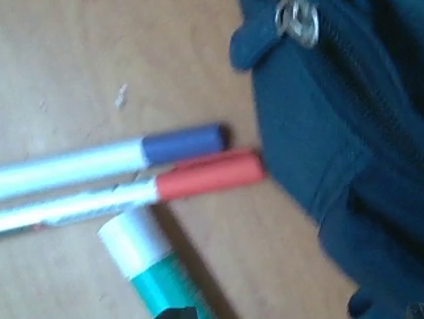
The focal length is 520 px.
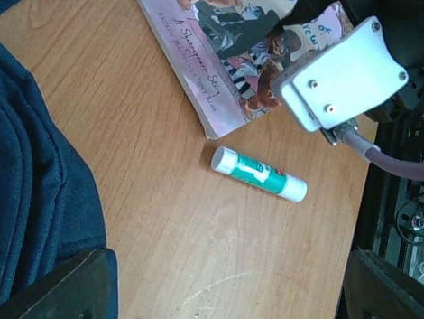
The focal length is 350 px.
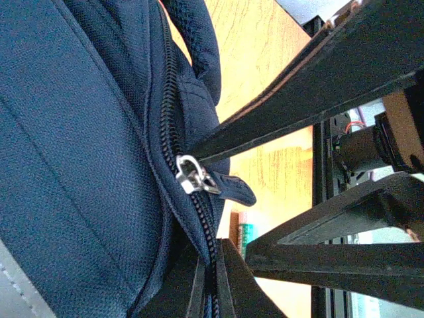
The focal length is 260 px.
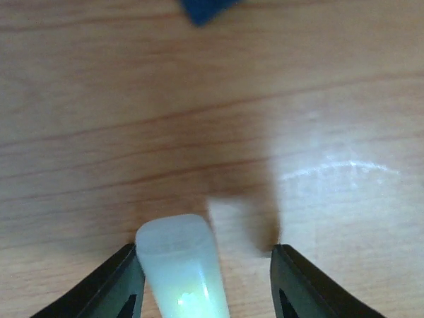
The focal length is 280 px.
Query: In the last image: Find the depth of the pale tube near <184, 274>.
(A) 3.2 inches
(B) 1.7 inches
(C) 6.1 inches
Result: (A) 3.2 inches
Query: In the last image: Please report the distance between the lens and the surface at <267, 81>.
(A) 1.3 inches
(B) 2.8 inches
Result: (B) 2.8 inches
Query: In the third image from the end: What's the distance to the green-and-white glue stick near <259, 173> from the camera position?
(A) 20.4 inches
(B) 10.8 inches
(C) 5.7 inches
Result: (B) 10.8 inches
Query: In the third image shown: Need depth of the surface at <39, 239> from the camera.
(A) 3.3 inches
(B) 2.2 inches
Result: (A) 3.3 inches
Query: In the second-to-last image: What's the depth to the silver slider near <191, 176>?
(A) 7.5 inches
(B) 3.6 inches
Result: (B) 3.6 inches
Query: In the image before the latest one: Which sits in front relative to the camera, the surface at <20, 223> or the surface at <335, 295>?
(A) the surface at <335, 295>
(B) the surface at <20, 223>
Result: (B) the surface at <20, 223>
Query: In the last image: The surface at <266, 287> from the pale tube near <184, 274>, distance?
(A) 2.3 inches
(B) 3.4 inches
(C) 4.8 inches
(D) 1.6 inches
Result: (D) 1.6 inches
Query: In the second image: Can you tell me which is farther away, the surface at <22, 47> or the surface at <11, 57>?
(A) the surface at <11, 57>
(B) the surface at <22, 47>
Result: (B) the surface at <22, 47>
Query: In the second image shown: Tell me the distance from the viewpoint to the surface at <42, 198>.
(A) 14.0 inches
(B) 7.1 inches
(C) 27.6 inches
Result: (B) 7.1 inches
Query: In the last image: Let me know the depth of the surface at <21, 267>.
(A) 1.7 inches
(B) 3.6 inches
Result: (B) 3.6 inches
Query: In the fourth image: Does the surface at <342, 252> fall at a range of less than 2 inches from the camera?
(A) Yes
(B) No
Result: (B) No
